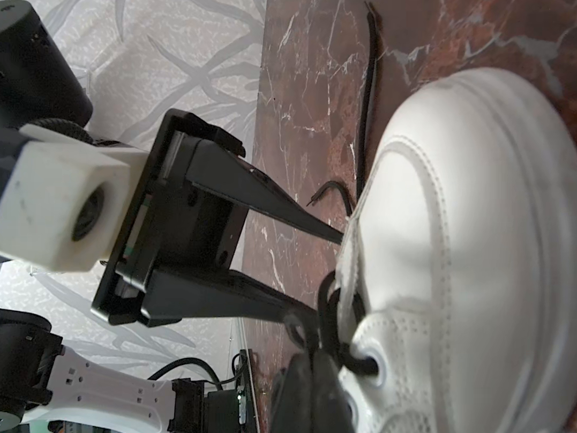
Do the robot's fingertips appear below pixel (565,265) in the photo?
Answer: yes
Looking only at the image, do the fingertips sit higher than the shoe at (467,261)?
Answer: no
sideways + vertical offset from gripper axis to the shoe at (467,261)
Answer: right by 4.2 cm; up by 2.6 cm
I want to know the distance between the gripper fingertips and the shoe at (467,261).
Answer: 5.0 cm
